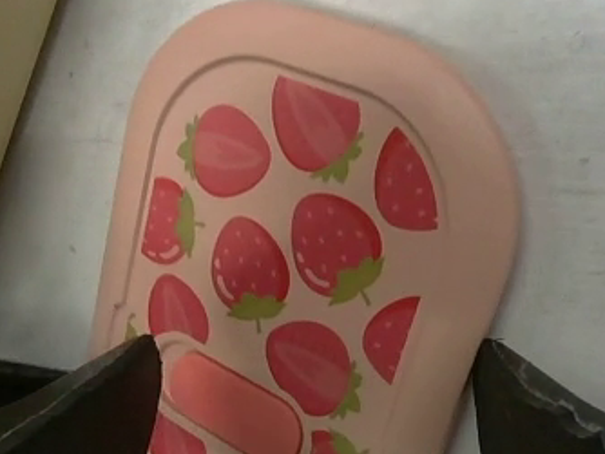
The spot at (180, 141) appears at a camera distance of 175 millimetres.
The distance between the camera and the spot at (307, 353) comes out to 161 millimetres.
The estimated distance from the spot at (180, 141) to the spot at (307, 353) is 60 millimetres.
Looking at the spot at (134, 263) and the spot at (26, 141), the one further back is the spot at (26, 141).
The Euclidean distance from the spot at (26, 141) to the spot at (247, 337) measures 99 millimetres.
